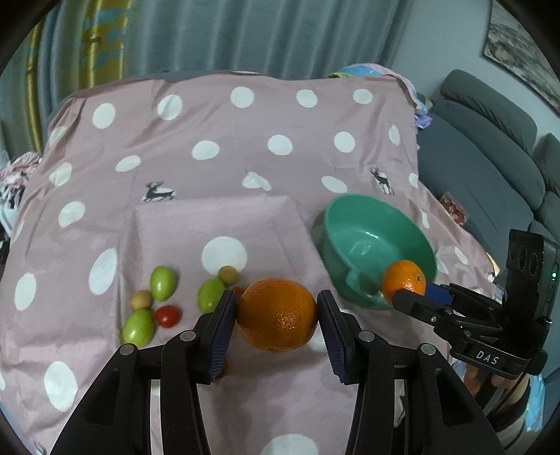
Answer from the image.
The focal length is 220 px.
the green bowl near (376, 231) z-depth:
0.389 m
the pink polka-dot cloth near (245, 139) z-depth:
0.521 m
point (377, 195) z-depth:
0.540 m
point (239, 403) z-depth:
0.166 m
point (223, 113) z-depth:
0.495 m
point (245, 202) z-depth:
0.361 m
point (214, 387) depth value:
0.166 m
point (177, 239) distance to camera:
0.306 m
